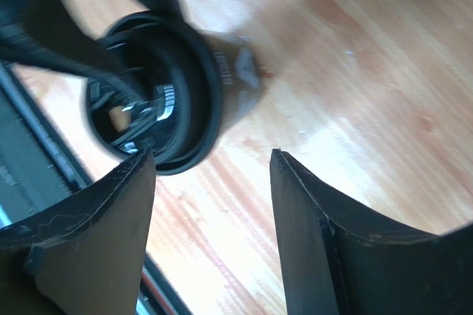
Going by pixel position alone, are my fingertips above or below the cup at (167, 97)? below
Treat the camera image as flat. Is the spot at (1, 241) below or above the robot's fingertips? below
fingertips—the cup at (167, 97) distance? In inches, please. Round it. approximately 2 inches
